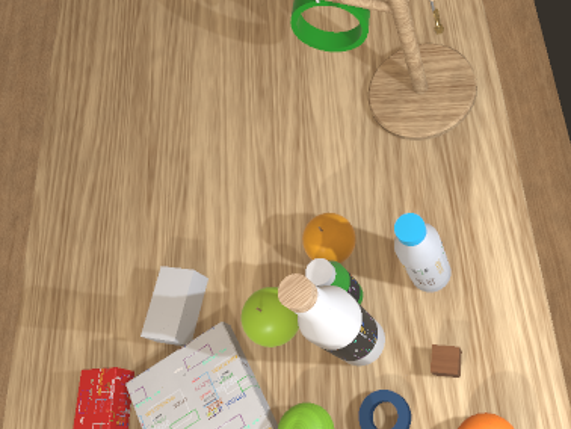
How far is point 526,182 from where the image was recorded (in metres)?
1.430

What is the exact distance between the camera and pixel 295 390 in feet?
2.333

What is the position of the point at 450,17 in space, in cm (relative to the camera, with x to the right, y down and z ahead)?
(23.3, -27.9, 82.9)

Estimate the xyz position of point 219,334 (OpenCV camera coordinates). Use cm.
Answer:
(-7.8, 14.6, 74.7)

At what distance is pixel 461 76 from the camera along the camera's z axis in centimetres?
77.3

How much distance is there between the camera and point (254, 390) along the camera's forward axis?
2.315 ft

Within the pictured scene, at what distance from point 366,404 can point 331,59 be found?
0.486 meters

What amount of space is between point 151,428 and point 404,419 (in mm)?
301

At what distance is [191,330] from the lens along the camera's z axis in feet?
2.557

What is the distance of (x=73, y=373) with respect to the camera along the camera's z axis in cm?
82.6

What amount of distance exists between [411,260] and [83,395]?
0.439 meters

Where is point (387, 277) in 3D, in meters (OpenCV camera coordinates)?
(0.124, 0.076, 0.722)

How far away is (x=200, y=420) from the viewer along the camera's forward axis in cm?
71.5

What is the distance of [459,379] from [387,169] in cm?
28.1

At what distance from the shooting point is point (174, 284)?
2.549ft

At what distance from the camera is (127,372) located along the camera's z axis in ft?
2.563
